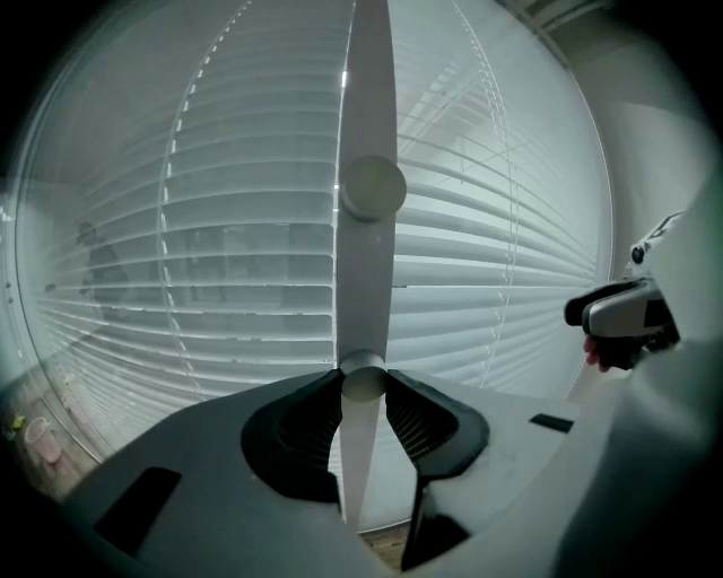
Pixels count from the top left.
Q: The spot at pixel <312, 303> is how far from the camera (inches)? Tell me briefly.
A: About 4.8 inches from the camera.
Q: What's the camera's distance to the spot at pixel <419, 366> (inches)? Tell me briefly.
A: Roughly 6.4 inches from the viewpoint.
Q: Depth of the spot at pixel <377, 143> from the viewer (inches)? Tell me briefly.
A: About 3.3 inches from the camera.
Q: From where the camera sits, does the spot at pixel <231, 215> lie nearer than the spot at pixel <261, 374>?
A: yes
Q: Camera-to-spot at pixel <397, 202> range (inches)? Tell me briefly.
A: About 3.2 inches.
